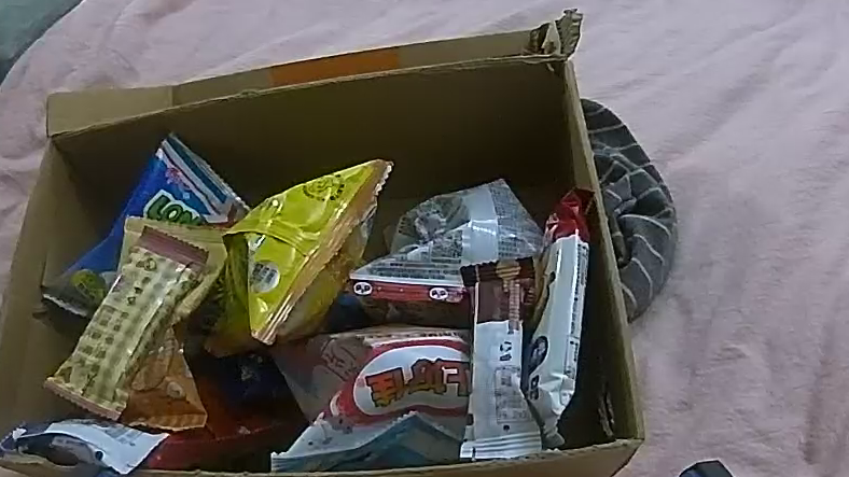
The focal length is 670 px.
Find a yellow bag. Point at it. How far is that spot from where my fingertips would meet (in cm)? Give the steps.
Where the fingertips would meet: at (403, 463), depth: about 12.9 cm
Yellow bag: at (307, 243), depth: about 25.5 cm
Forward = object depth - fingertip depth = 25.5 - 12.9 = 12.6 cm
Right of the fingertips: about -3.6 cm
Down from the fingertips: about -5.1 cm
Straight-line distance = sqrt(forward^2 + right^2 + down^2) = sqrt(12.6^2 + (-3.6)^2 + (-5.1)^2) = 14.1 cm
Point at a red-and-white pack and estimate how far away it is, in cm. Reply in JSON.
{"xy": [404, 389], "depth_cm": 24.7}
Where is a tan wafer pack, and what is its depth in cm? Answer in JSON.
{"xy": [135, 319], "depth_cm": 27.2}
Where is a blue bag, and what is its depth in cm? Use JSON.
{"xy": [178, 200], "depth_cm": 32.0}
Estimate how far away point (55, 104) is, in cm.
33.5
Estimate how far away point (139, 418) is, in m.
0.260
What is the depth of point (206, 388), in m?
0.284
